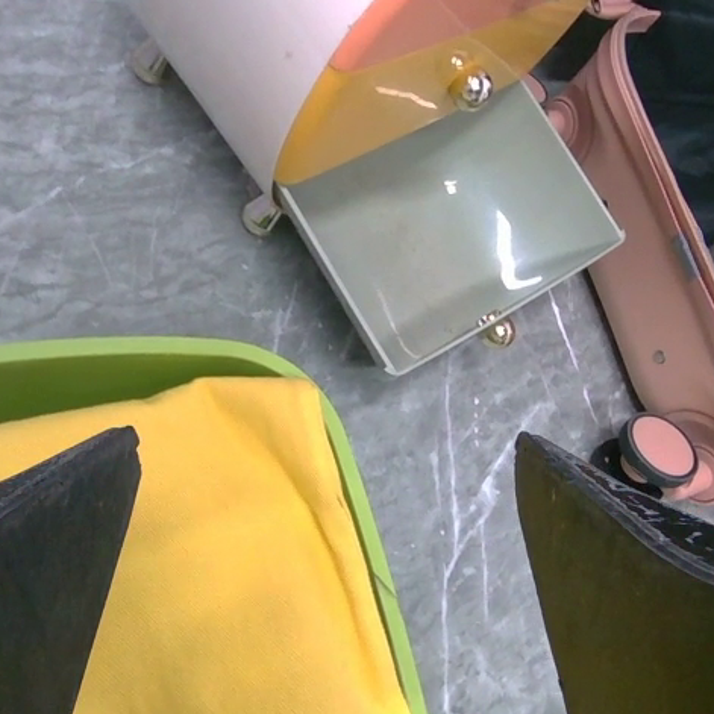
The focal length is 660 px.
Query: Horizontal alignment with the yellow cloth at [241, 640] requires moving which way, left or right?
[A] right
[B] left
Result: [B] left
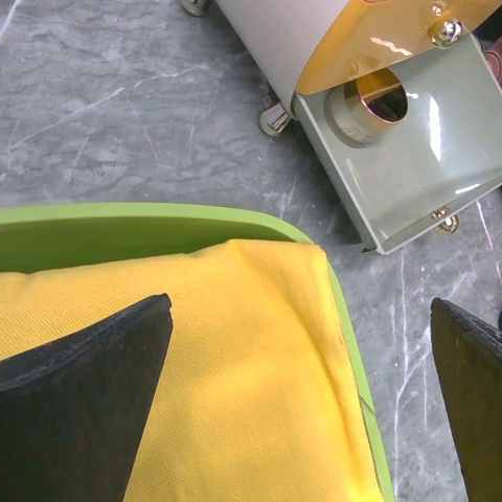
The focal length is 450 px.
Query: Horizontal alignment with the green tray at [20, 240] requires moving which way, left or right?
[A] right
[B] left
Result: [B] left
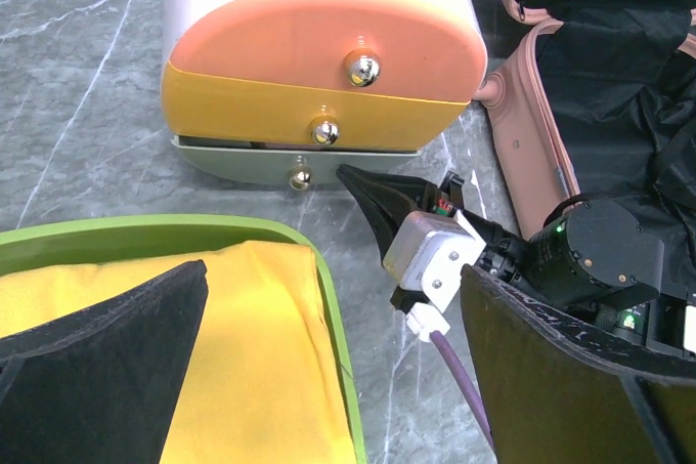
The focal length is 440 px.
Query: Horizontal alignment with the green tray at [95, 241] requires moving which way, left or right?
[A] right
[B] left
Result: [B] left
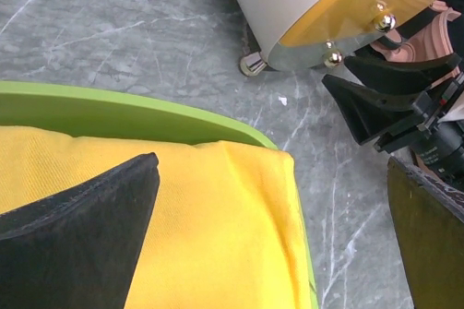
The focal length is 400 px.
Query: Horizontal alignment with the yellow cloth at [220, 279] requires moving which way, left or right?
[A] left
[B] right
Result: [A] left
